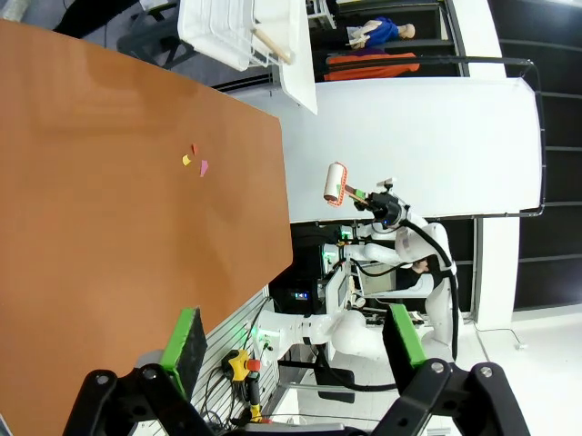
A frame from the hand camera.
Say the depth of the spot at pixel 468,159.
Depth: 64 in.
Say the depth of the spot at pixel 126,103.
Depth: 20 in.
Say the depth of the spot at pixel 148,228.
Depth: 22 in.
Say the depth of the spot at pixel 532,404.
Depth: 74 in.
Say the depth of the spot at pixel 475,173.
Depth: 64 in.
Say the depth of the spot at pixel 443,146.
Depth: 65 in.
